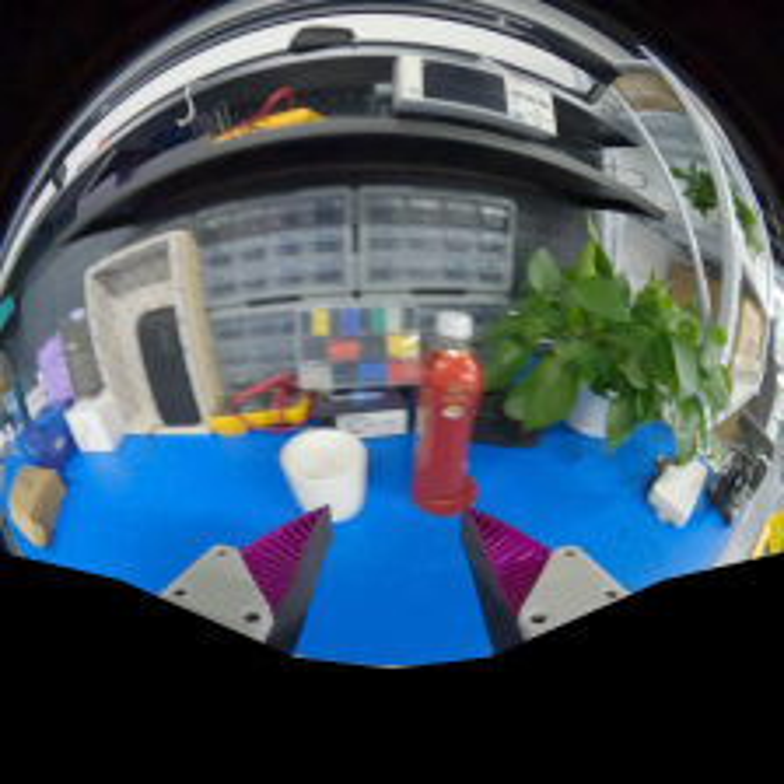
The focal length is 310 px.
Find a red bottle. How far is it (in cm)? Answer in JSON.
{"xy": [449, 425], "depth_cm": 28.7}
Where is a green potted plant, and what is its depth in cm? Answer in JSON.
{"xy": [617, 344], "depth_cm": 32.6}
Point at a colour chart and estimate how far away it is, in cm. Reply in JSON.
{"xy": [358, 351], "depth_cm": 48.2}
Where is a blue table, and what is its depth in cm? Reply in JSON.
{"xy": [176, 526], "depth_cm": 28.7}
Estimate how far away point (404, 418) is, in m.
0.46
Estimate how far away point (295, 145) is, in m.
0.28
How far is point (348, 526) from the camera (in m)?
0.32
